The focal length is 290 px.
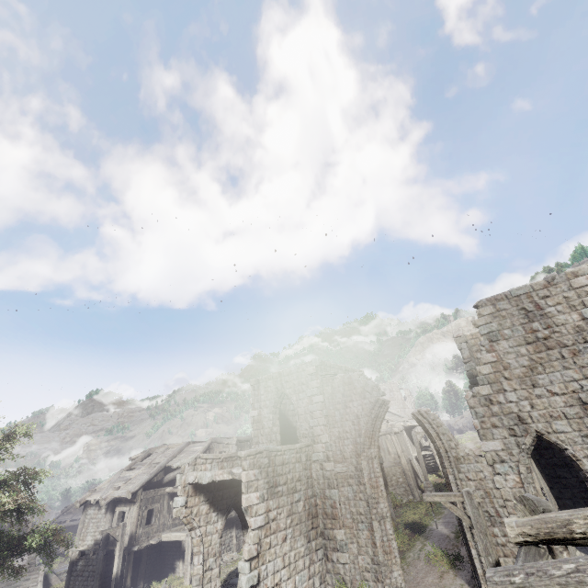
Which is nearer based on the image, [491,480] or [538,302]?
[491,480]

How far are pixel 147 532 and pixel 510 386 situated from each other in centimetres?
2391

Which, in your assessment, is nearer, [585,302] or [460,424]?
[585,302]

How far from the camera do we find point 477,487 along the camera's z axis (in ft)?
39.0

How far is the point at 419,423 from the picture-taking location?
555 inches

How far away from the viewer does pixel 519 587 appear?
4.00 m

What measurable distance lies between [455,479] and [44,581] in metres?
36.1

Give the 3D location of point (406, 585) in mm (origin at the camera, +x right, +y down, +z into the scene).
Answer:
(4842, 12550, 12648)

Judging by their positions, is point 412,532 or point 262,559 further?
point 412,532

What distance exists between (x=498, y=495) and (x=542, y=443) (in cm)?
601

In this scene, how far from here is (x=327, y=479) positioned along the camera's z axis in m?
15.3

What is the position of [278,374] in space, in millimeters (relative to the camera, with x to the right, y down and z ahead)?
(-1011, 5362, 19609)

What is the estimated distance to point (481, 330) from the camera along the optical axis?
43.9 ft

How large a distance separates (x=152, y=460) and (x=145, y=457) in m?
2.79

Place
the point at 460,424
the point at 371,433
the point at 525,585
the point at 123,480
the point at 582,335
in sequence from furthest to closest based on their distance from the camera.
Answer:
1. the point at 460,424
2. the point at 123,480
3. the point at 371,433
4. the point at 582,335
5. the point at 525,585

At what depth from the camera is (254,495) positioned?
12430 millimetres

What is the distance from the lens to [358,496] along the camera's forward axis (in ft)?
47.6

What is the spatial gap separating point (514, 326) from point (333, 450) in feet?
34.9

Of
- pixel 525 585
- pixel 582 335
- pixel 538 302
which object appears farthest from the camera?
pixel 538 302

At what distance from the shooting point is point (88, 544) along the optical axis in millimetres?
19891

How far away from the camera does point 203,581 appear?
1274 cm

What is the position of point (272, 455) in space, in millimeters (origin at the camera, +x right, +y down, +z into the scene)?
(-1043, 7790, 14203)

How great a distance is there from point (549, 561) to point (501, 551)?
1001 centimetres
